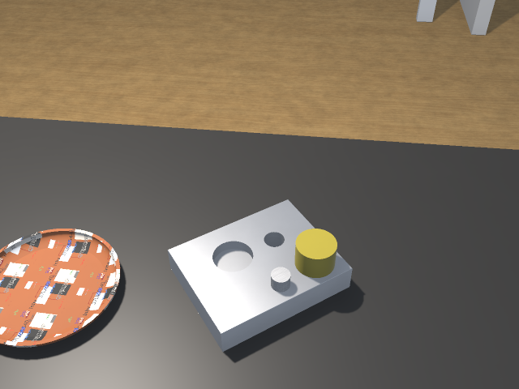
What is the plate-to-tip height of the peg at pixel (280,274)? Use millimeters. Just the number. 18
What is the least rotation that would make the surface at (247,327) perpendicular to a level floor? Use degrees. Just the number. 0
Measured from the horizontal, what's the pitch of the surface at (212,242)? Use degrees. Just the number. 0
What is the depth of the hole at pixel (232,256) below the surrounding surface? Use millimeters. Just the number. 15
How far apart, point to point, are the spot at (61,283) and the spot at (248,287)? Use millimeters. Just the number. 245
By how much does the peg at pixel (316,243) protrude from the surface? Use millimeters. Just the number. 35
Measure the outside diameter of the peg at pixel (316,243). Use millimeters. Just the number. 50
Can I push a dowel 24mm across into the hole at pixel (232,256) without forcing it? Yes
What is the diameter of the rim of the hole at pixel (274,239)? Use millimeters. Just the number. 27
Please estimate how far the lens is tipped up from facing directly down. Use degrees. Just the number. 48
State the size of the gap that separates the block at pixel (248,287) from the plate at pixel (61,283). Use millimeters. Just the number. 63
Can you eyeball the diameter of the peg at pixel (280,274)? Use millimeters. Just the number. 23
